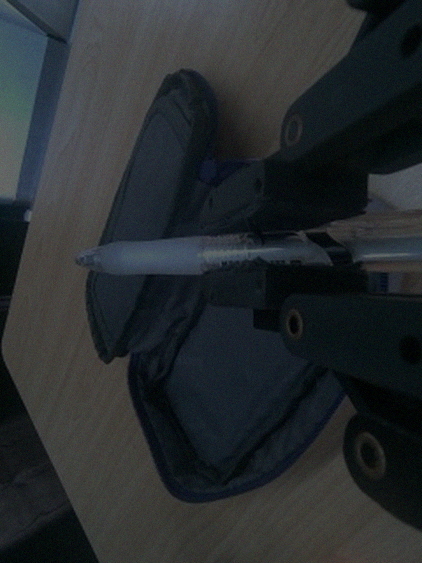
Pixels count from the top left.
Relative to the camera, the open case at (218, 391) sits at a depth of 26.6 cm.
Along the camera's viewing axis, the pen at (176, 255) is 11.1 cm out.
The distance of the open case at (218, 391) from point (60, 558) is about 104.5 cm.
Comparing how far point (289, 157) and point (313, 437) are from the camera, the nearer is point (289, 157).
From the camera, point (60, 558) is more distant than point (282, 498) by 73.5 cm.
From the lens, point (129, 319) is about 28.0 cm away.
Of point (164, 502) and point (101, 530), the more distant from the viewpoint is point (101, 530).
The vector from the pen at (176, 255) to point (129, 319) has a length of 18.0 cm.
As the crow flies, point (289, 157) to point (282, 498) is 24.5 cm.
